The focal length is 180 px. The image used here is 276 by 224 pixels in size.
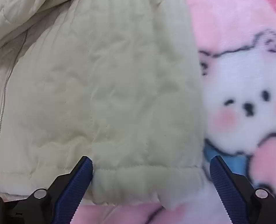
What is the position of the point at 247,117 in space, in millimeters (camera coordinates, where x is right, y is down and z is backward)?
(90, 4, -127)

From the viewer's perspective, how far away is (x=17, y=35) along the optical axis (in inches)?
8.91

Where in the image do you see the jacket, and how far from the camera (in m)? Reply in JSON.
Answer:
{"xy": [79, 74], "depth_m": 0.155}

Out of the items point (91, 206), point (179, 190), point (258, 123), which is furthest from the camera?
point (91, 206)

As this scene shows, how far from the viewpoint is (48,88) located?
165 mm

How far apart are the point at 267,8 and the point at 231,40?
0.257ft

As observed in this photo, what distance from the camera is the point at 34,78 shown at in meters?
0.177

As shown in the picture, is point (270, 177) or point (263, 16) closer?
point (270, 177)

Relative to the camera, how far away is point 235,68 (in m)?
0.140

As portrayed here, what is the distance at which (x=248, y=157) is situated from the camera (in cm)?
11.9

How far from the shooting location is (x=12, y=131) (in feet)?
0.562

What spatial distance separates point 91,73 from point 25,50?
0.145m

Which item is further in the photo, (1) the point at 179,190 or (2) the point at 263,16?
(2) the point at 263,16

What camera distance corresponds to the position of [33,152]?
153 millimetres

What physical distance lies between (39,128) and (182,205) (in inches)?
5.81

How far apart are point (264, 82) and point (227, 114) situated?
0.157ft

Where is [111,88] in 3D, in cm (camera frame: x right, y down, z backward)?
(-2.1, -1.8, -13.9)

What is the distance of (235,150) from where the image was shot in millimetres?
124
